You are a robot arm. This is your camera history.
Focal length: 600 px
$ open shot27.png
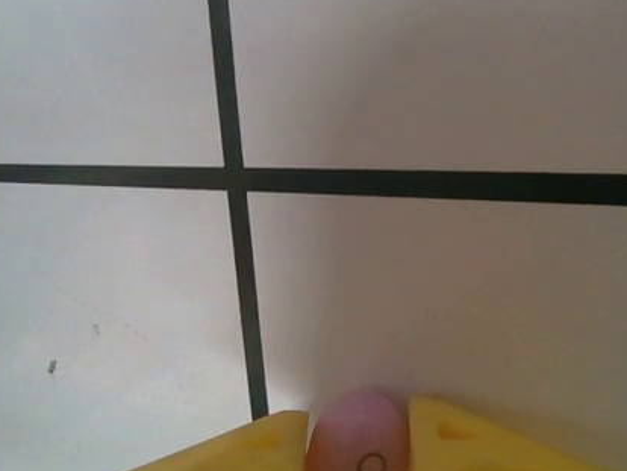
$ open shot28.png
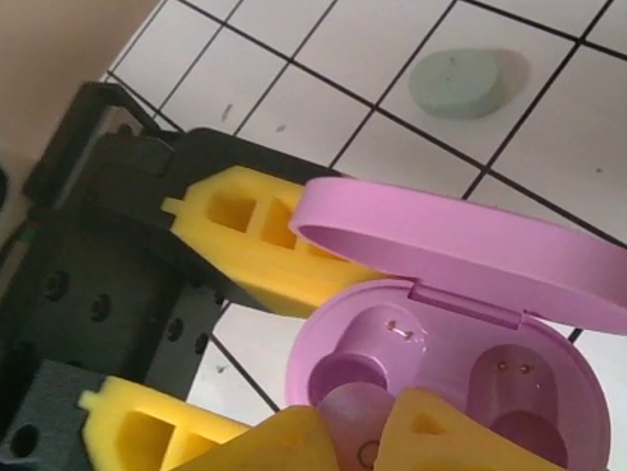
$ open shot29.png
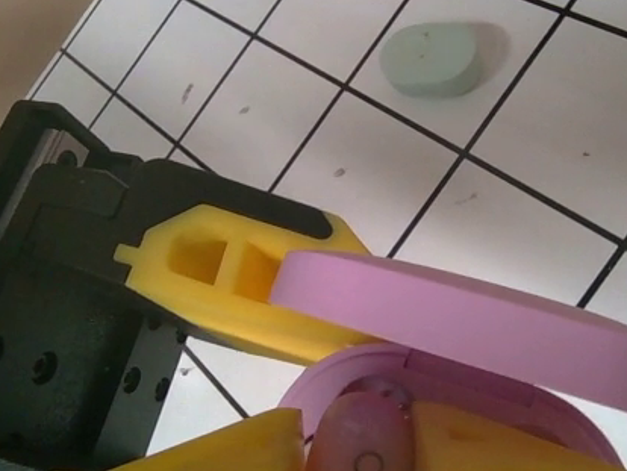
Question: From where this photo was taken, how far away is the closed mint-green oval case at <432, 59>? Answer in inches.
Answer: 13.2

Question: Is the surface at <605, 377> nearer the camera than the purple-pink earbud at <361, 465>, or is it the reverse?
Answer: surface at <605, 377>

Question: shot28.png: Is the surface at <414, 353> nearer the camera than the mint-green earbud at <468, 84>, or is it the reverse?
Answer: surface at <414, 353>

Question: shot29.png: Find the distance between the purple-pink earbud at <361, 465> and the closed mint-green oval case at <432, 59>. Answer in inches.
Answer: 11.5

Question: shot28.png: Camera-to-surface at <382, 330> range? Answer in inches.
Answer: 4.6

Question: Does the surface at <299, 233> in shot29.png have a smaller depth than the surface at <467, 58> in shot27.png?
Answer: No

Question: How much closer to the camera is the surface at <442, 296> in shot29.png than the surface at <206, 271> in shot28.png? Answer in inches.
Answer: 3.3

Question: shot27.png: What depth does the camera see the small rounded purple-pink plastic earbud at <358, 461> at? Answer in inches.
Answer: 3.5

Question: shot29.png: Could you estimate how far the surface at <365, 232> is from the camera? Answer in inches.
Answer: 14.0

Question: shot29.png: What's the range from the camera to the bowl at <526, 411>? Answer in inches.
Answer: 3.7

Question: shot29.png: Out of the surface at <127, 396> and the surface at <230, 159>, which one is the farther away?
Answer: surface at <230, 159>

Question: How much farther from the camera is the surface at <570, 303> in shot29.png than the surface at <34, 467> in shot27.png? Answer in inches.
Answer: 5.4

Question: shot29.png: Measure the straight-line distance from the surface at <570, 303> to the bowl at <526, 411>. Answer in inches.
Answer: 8.5

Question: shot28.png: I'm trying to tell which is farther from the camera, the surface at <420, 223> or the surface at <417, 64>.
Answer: surface at <417, 64>

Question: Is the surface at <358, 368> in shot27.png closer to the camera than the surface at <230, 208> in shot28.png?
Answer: Yes

